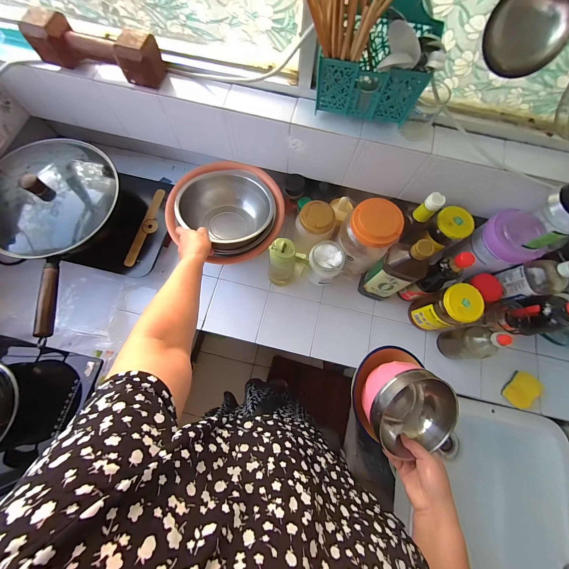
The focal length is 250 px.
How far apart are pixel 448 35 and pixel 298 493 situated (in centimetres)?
70.5

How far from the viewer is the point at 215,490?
0.704 ft

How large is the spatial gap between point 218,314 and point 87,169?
627mm

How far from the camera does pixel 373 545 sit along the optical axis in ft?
0.805

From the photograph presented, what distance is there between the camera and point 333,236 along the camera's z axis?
0.692m

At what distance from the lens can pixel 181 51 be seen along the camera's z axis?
51.2 cm

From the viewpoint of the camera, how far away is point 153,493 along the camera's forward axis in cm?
17.7

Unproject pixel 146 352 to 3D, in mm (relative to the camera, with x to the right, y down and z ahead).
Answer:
(-169, 83, 301)

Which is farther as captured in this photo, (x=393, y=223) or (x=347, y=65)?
(x=393, y=223)

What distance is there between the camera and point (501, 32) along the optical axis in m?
0.351

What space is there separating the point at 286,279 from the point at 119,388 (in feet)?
1.481

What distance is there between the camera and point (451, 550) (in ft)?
1.104

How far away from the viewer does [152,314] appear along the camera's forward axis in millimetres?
349

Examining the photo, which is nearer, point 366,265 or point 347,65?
point 347,65

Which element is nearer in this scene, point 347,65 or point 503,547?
point 347,65

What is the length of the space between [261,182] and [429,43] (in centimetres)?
39.6

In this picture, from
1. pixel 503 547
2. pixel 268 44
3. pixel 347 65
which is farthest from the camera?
pixel 503 547

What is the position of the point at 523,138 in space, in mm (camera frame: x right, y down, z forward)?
(509, -311, 526)

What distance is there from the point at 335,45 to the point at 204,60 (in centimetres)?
31.1

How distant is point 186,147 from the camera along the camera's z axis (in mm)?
669

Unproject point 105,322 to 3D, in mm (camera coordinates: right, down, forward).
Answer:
(-481, 102, 663)

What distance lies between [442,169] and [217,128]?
0.524 metres

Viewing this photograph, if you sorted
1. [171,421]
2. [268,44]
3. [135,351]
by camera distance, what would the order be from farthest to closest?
[268,44], [135,351], [171,421]
